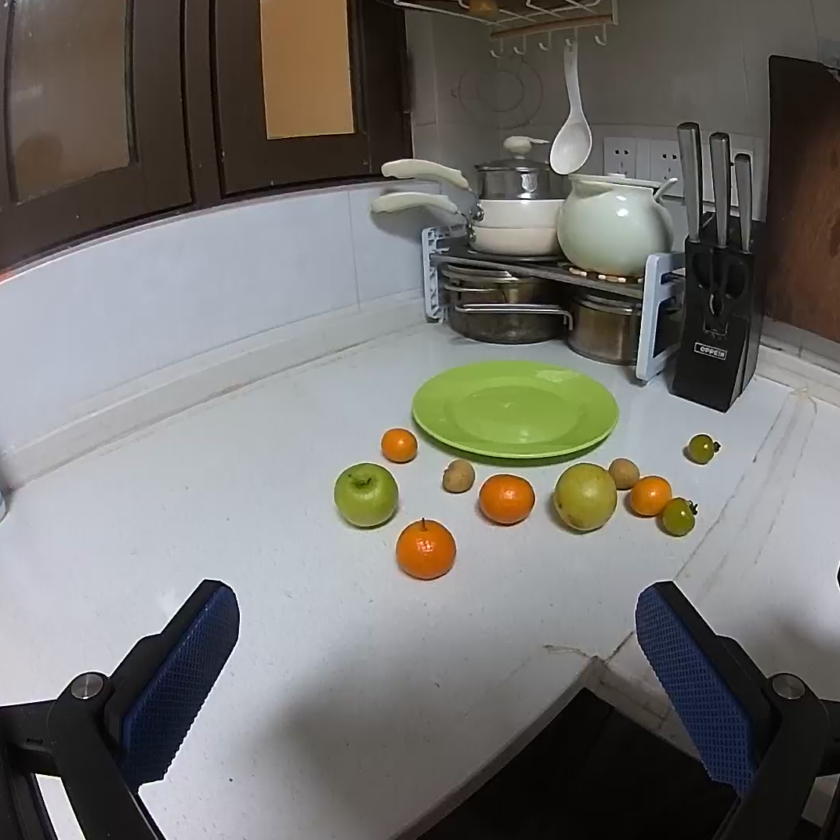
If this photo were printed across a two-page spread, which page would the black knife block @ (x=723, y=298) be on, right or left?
right
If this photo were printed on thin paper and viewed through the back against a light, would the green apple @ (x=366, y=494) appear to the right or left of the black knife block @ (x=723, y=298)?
right
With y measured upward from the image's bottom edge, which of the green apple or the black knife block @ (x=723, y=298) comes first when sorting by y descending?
the black knife block
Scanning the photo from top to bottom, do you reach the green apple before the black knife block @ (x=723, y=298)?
no
